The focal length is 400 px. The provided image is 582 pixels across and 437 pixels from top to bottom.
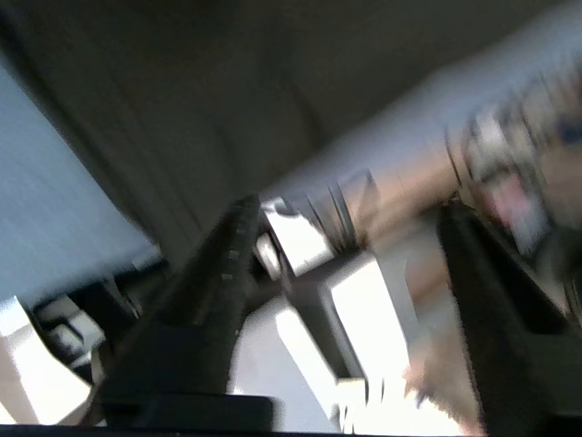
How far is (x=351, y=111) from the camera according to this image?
215 mm

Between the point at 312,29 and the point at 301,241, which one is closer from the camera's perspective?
the point at 312,29

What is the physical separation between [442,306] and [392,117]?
26.6 cm

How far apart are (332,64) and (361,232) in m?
0.195

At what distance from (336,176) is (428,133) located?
70mm

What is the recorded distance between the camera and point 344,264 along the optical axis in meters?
0.354

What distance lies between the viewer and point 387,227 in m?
0.372

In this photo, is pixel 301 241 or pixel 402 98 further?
pixel 301 241

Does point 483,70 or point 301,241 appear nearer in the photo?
point 483,70

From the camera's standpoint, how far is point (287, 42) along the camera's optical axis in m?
0.185

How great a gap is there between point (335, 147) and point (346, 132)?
0.035ft

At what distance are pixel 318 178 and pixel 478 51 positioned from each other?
0.403ft

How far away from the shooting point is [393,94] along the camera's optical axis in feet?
0.723

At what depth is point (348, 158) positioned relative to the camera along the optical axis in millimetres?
231

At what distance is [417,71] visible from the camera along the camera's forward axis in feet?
0.718

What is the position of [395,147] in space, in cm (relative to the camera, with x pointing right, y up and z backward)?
(6.6, 4.4, -24.3)

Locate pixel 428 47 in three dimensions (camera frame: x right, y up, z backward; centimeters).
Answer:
(7.6, 9.4, -21.3)

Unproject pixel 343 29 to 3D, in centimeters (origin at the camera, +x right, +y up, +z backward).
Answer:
(2.5, 9.1, -18.9)

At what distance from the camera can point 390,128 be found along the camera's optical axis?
9.16 inches

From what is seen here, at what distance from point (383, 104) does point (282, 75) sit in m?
0.065

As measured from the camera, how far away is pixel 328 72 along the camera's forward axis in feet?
0.647
